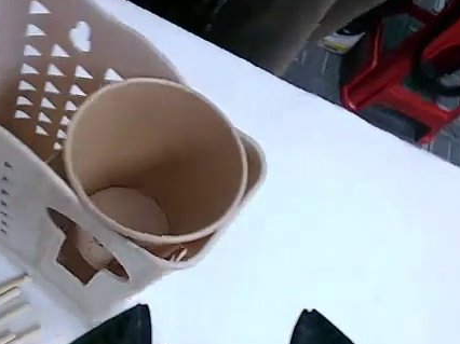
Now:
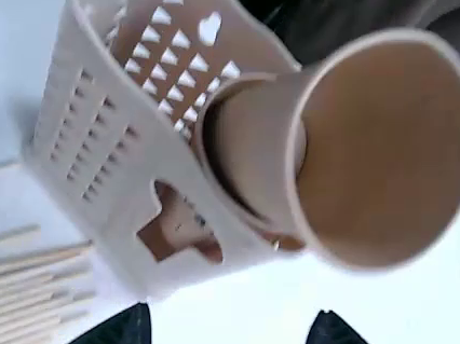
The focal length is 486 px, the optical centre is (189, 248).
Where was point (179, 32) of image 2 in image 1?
[55, 45]
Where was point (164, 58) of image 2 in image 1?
[51, 73]
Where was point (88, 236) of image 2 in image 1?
[21, 268]
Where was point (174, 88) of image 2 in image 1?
[68, 100]
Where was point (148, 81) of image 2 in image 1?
[45, 98]
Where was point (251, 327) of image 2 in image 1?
[210, 326]
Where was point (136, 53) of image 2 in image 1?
[21, 75]
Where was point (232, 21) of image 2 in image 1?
[99, 25]
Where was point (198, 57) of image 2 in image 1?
[79, 66]
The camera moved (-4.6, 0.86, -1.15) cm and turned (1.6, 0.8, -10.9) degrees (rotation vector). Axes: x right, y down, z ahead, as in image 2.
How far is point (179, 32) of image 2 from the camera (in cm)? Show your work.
Same point in image 1: (55, 45)
Lens distortion: small
Corrected for the turn = (55, 45) rotated by (-1.6, -0.8, 10.9) degrees = (89, 38)
Shift in x = 89 − 179 = -90 px
Pixels from centre = 89 − 189 = -100 px
Depth = (focal length × move right − pixels from centre × move ahead) / shift = (486 × (-4.6) − (-100) × (-1.15)) / (-90) = (-2235.6 − 115) / (-90) = -2350.6 / (-90) = 26.1 cm
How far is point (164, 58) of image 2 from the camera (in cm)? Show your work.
Same point in image 1: (51, 73)
Lens distortion: small
Corrected for the turn = (51, 73) rotated by (-1.6, -0.8, 10.9) degrees = (79, 64)
Shift in x = 79 − 164 = -85 px
Pixels from centre = 79 − 189 = -110 px
Depth = (focal length × move right − pixels from centre × move ahead) / shift = (486 × (-4.6) − (-110) × (-1.15)) / (-85) = (-2235.6 − 126.5) / (-85) = -2362.1 / (-85) = 27.8 cm
